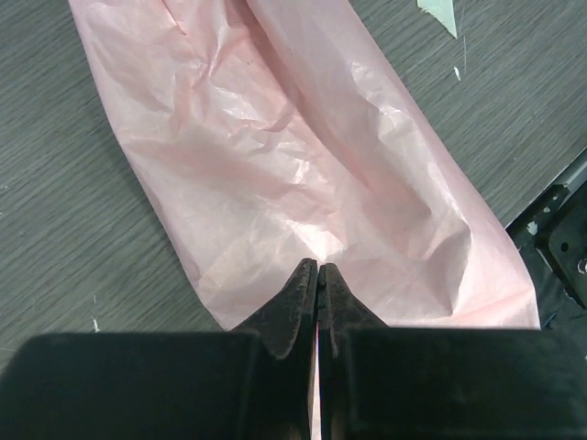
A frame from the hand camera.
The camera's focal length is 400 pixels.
estimated depth of point 139,177: 0.177 m
range to point 583,263: 0.242 m
depth at point 564,325: 0.249 m
camera-to-point 76,113 distance: 0.182 m
